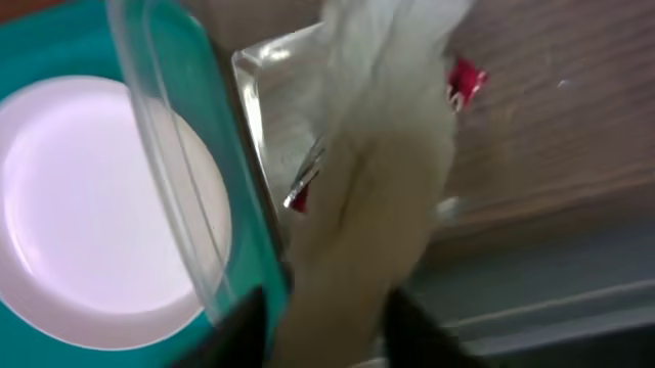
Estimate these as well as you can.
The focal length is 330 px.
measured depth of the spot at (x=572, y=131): 21.4 cm
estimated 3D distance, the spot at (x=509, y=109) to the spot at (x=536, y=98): 1.8 cm
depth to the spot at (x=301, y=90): 22.0 cm
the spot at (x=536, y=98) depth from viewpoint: 21.3 cm
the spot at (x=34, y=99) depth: 21.1 cm
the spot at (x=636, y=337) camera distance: 23.1 cm
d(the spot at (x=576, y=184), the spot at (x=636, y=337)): 12.0 cm
